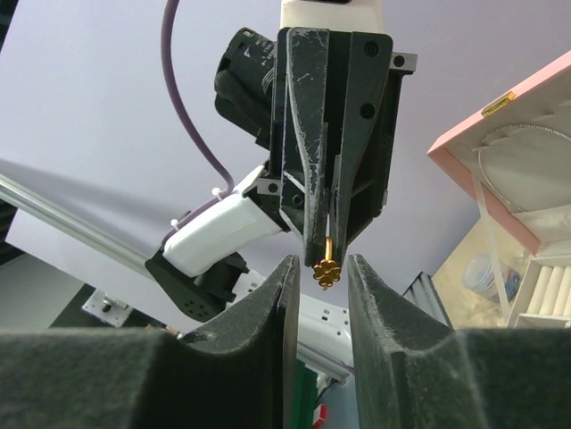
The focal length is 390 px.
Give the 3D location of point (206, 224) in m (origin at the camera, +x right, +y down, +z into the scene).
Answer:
(-0.083, 0.011, 0.427)

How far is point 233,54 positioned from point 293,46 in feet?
0.34

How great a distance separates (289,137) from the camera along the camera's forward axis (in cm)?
21.6

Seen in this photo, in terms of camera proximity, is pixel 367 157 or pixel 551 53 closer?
pixel 367 157

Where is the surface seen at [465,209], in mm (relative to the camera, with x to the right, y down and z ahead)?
(356, -10, 735)

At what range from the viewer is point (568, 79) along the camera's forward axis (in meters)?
0.24

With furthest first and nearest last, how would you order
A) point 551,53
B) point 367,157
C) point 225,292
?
point 551,53
point 225,292
point 367,157

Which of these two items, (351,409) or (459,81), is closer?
(459,81)

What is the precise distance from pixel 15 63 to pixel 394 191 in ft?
2.44

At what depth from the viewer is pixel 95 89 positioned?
2.484 ft

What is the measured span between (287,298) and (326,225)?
0.220 ft

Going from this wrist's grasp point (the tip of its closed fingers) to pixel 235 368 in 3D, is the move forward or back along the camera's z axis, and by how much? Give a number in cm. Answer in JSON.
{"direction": "back", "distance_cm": 10.1}

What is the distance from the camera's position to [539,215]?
364mm

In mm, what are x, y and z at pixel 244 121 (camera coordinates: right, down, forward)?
(-32, -76, 322)

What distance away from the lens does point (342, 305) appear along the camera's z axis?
842mm

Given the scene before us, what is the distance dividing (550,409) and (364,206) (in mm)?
196

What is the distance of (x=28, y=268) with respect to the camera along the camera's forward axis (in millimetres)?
4089

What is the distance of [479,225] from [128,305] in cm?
90.3

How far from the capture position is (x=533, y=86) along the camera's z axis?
253 mm

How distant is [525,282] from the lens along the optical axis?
38.7cm

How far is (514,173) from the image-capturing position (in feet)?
1.16

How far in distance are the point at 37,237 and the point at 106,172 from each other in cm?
40.1

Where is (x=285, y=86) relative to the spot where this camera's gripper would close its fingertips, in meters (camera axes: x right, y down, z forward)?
(-0.015, -0.088, 0.066)

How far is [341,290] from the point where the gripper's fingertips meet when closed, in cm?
70.9

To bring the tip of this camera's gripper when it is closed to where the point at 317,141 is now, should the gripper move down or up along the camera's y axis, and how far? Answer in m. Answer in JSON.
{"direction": "up", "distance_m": 0.051}

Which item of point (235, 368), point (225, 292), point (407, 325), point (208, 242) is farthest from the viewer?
point (225, 292)
